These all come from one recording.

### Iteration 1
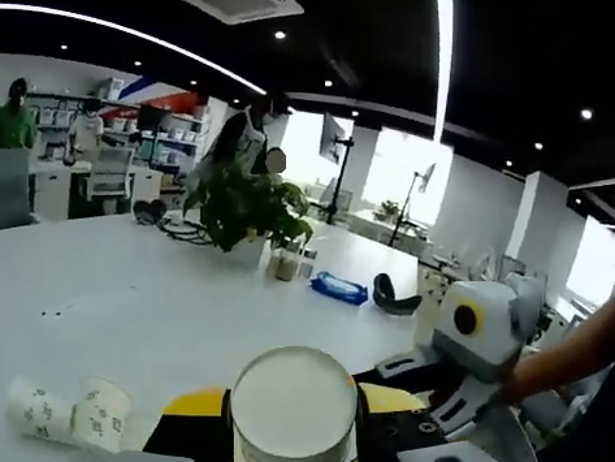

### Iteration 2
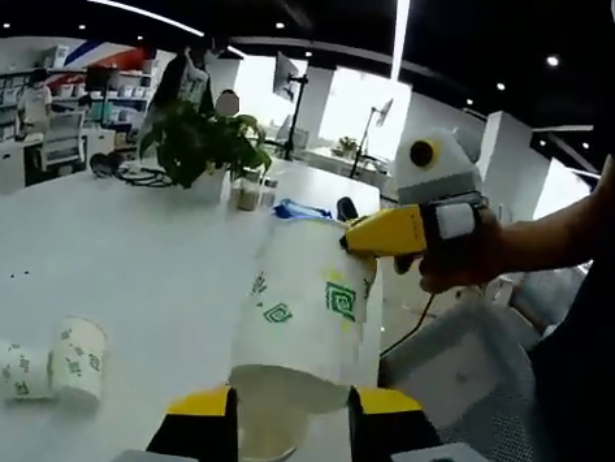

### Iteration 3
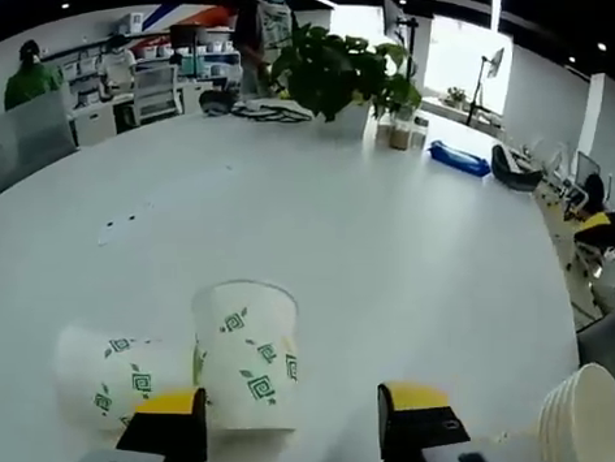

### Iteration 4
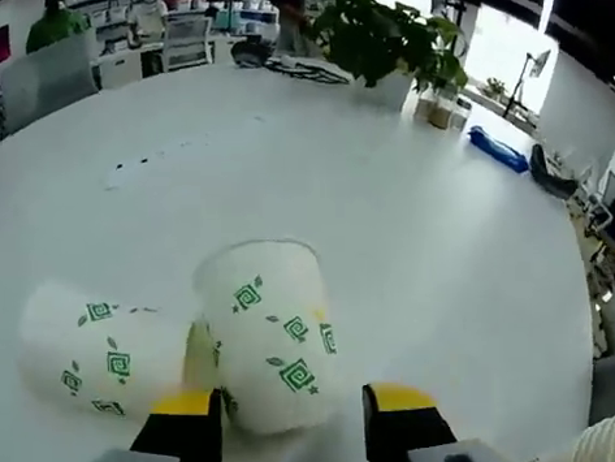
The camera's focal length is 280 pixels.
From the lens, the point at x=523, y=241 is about 1.0 feet away.
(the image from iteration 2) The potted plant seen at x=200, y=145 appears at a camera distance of 2.2 feet.
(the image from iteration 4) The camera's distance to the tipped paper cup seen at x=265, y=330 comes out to 0.3 feet.
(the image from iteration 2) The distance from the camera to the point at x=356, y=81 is 17.3 feet.
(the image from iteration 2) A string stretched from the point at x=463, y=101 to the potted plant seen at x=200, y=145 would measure 19.4 feet.
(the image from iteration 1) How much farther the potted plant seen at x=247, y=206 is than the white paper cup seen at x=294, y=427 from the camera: 2.1 feet.
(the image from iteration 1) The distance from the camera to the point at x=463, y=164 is 16.7 feet.
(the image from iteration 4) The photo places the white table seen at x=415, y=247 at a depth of 0.8 feet.
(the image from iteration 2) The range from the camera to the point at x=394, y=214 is 0.5 feet.
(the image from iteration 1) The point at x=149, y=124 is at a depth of 10.9 feet.
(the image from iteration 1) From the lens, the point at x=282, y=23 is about 9.5 feet away.
